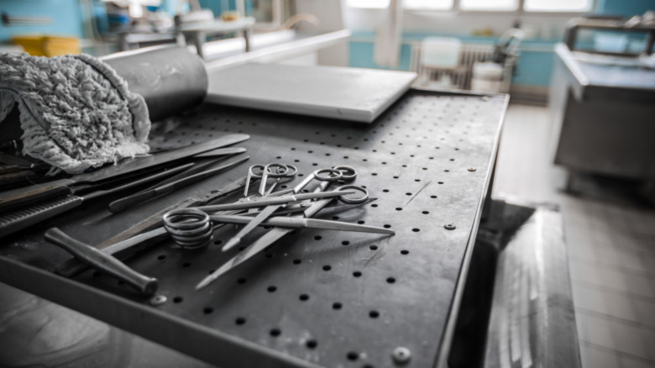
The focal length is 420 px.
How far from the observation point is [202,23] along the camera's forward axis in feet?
7.75

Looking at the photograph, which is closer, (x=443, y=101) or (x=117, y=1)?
(x=443, y=101)

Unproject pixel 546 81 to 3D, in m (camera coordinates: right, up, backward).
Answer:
(2.44, 1.14, -4.74)

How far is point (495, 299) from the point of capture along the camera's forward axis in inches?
41.1

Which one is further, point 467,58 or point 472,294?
point 467,58

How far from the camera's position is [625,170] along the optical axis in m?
2.32

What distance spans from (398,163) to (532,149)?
2795 millimetres

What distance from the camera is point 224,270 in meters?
0.47

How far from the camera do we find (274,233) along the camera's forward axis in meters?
0.54

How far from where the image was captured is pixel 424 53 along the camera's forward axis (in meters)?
4.59

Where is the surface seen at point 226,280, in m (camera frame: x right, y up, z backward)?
(-0.12, -0.11, -0.49)

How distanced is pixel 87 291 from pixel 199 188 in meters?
0.28

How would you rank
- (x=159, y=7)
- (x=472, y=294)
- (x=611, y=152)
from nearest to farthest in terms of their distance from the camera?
1. (x=472, y=294)
2. (x=611, y=152)
3. (x=159, y=7)

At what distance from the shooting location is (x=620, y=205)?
2266 millimetres

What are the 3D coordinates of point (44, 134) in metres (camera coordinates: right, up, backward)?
(-0.46, 0.08, -0.69)

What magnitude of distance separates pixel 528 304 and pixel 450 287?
0.62 meters

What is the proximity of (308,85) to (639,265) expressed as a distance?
158 centimetres

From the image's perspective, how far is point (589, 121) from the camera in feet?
7.62

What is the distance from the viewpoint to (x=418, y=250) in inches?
21.4

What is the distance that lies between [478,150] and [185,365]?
684 millimetres

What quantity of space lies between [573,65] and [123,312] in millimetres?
2514

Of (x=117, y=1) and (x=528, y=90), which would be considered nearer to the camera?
(x=117, y=1)

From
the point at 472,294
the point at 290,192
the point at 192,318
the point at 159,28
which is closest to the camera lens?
the point at 192,318
